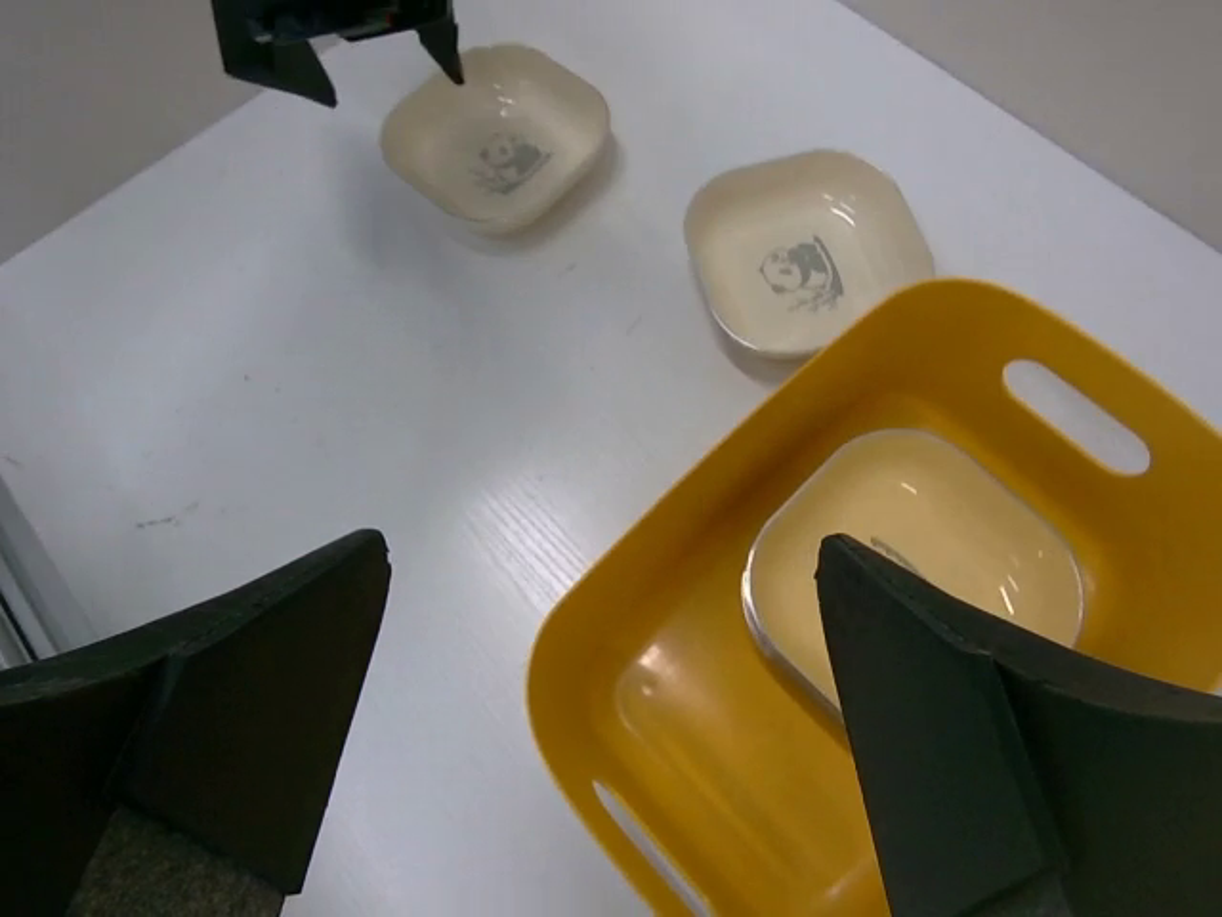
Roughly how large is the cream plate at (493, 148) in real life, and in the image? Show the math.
Real size ≈ 14.1 cm
Edge pixels: (431, 200), (564, 67)
Apparent size = √((564 − 431)² + (200 − 67)²) = 188 px
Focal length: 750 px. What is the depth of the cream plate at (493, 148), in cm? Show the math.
Depth = focal length × real size ÷ apparent size = 750 × 14.1 ÷ 188 = 56.2 cm
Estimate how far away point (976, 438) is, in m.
0.440
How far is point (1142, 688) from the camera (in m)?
0.073
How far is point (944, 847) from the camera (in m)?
0.089
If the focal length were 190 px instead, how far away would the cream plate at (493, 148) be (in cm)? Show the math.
Depth = focal length × real size ÷ apparent size = 190 × 14.1 ÷ 188 = 14.2 cm
